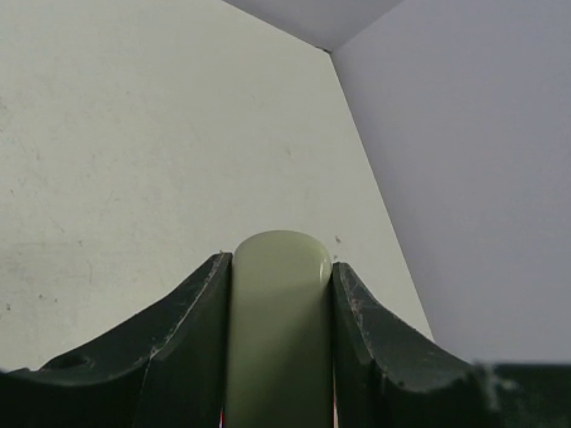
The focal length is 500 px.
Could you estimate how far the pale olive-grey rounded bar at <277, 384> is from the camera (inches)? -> Its depth is about 4.7 inches.
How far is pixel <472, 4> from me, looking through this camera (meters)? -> Around 0.807 meters.
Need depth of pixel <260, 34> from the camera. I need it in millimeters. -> 778 millimeters from the camera.
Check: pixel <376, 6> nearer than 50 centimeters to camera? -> no
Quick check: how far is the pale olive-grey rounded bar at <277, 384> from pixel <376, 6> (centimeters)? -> Approximately 88.3 centimeters.
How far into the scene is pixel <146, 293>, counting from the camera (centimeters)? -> Estimated at 43.6 centimeters.
